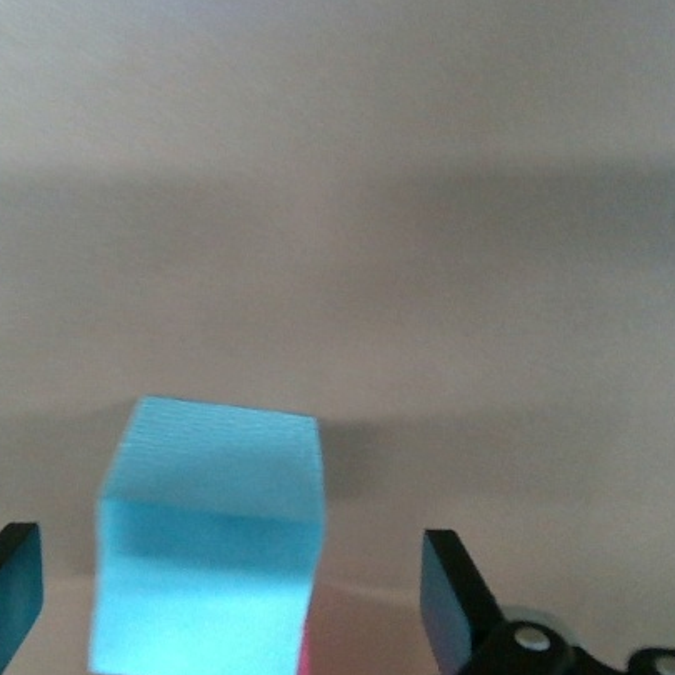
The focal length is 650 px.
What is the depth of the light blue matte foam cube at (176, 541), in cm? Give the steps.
Actual size: about 5.6 cm
Edges: (99, 533), (317, 557)
Size in the image = sqrt((317 - 99)^2 + (557 - 533)^2) = 219 px
Distance = focal length * actual size / size in the image = 650 * 5.6 / 219 = 16.6 cm
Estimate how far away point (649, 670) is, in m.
0.10
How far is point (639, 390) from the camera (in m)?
0.21
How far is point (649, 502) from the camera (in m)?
0.23
